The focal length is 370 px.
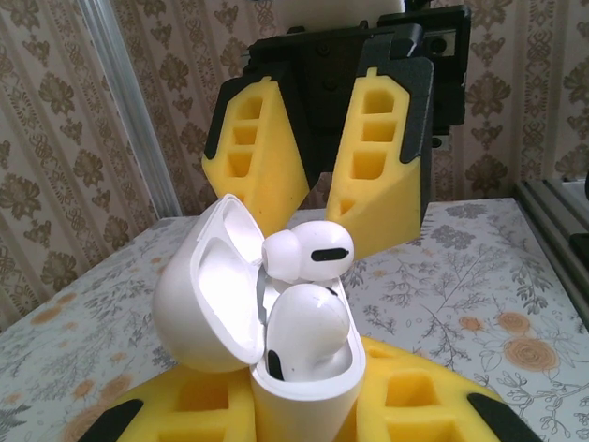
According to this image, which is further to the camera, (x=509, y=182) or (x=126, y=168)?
(x=126, y=168)

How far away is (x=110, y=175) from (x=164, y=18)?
0.32 m

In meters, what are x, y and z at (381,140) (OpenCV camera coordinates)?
(0.028, -0.026, 0.119)

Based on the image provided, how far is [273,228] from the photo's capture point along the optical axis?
0.14 metres

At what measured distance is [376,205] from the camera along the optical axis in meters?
0.11

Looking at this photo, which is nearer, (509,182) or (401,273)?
(401,273)

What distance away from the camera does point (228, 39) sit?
26.14 inches

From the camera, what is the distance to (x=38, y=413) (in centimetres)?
35.9

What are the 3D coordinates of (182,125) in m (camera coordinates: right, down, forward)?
(-0.238, -0.203, 0.772)

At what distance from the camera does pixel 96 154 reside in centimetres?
70.5

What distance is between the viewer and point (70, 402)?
14.33 inches

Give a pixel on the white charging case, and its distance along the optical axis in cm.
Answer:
(303, 396), 5.7 cm

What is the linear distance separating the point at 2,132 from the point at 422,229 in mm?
649

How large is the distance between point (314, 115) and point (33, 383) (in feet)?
1.46

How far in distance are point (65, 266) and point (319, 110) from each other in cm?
63.1

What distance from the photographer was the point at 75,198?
2.149ft

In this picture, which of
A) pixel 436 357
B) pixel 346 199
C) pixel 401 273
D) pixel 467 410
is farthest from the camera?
pixel 401 273

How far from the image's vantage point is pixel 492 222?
1.728 ft
